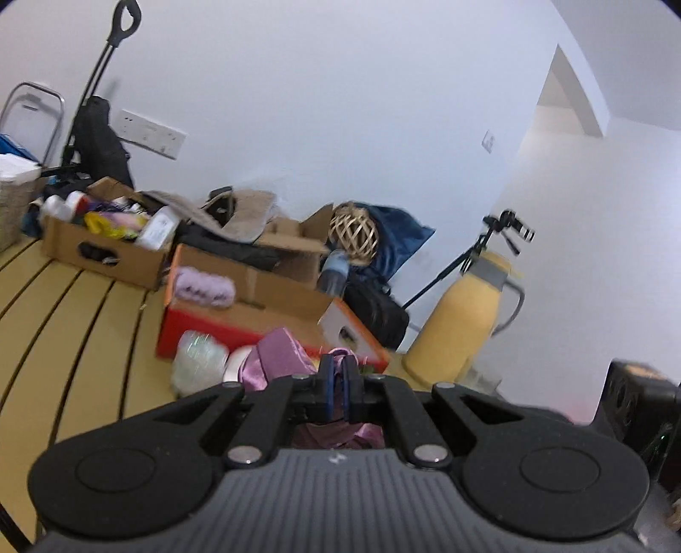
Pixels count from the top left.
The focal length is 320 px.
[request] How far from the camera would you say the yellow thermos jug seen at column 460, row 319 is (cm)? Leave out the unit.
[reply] 60.9
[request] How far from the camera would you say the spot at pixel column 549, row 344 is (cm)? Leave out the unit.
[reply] 182.1
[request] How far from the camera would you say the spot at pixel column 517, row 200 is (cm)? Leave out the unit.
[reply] 233.9
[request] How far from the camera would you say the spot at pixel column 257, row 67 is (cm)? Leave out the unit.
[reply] 83.4
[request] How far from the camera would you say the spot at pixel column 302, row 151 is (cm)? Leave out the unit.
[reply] 102.0
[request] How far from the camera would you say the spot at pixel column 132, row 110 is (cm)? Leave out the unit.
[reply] 73.1
